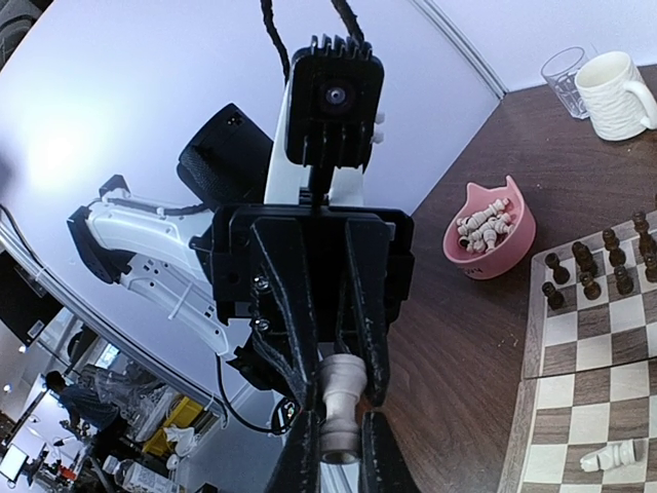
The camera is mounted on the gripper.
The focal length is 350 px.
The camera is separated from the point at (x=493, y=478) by 9 inches.
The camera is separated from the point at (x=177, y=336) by 26 inches.
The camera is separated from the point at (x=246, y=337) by 18 inches.
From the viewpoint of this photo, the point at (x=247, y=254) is 6 inches away.
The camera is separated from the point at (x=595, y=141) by 15 inches.
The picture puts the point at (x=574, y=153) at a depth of 16 inches.
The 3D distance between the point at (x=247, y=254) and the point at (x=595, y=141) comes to 19 inches.
